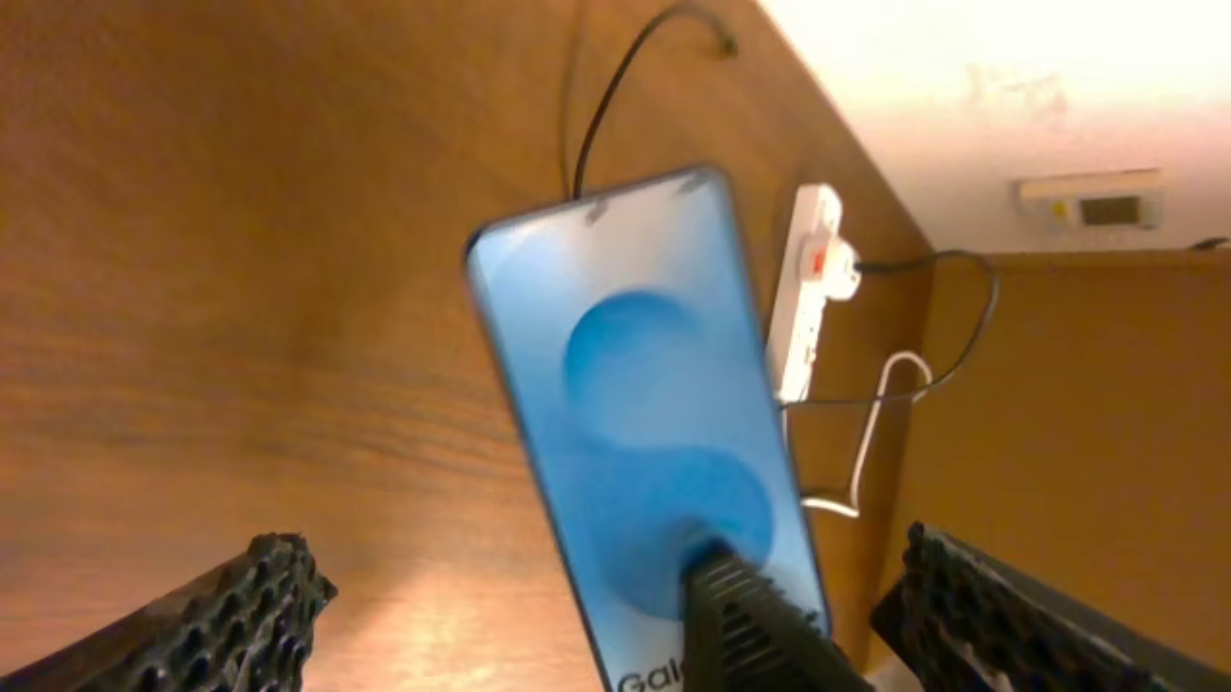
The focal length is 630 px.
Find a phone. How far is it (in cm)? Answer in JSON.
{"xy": [608, 275], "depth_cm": 17.1}
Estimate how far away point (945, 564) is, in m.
0.085
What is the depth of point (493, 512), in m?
0.360
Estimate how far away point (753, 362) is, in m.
0.184
